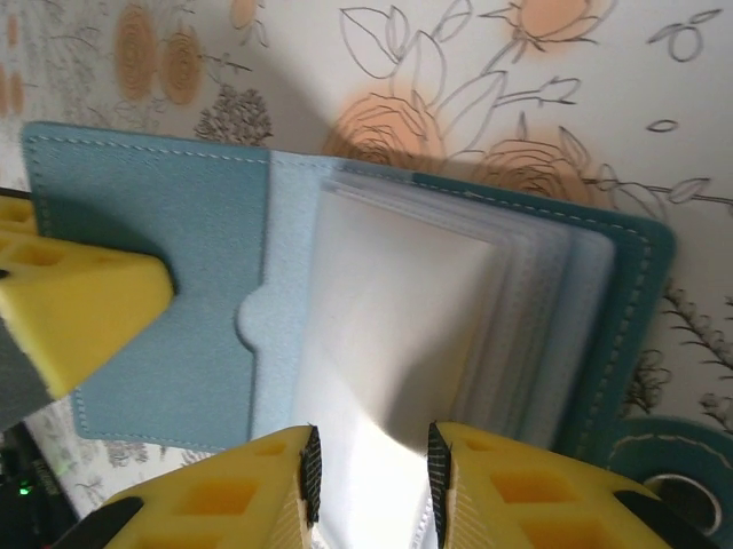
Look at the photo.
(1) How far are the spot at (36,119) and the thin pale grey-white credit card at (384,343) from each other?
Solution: About 31.0 cm apart.
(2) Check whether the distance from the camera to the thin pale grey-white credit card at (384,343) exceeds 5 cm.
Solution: Yes.
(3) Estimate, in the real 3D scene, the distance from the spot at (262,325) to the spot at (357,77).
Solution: Roughly 7.6 cm.
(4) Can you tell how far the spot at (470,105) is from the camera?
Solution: I'd estimate 10.2 cm.
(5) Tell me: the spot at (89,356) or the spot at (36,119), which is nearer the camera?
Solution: Closer: the spot at (89,356)
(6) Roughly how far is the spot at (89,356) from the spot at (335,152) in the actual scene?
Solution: It's about 8.5 cm.
